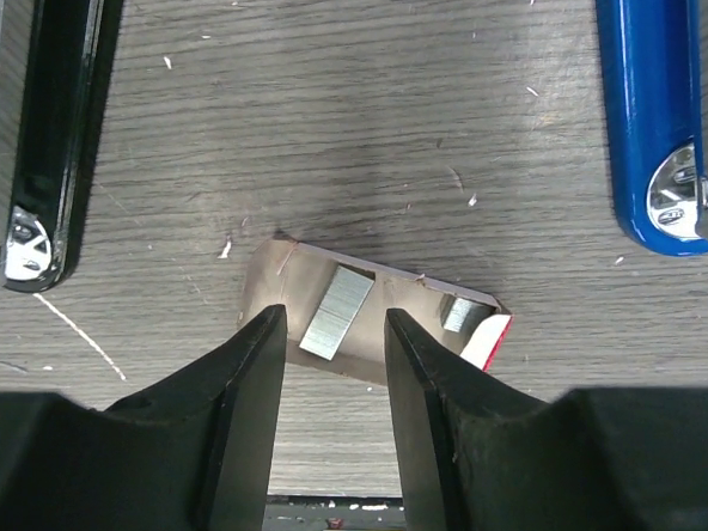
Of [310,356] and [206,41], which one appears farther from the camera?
[310,356]

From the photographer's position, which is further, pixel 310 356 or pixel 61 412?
pixel 310 356

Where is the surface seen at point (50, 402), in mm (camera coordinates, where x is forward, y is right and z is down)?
(34, -23, 10)

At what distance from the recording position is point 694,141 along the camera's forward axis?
11.0 centimetres

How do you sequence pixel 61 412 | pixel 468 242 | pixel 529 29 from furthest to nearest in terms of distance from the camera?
pixel 468 242 → pixel 529 29 → pixel 61 412

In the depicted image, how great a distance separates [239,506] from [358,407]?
99mm

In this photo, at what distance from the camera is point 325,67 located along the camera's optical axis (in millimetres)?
126

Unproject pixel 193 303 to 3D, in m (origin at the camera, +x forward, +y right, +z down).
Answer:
(0.162, -0.056, 0.013)

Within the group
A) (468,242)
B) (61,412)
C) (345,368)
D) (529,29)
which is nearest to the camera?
(61,412)

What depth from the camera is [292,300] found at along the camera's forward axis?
155mm

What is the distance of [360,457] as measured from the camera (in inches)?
7.41

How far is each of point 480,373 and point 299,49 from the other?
0.094 meters

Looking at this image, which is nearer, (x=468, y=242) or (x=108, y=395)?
(x=468, y=242)

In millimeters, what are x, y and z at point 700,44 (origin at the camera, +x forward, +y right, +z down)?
(98, 71, -45)

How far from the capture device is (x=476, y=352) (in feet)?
0.490

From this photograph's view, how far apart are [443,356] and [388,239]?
5.4 centimetres

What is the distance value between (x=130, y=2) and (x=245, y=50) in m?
0.033

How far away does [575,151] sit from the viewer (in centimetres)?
13.2

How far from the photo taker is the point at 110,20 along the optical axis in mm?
122

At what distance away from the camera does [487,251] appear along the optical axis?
0.481 feet

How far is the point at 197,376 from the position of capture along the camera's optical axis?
89 millimetres

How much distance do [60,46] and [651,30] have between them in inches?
5.75

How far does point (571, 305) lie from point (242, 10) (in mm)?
131
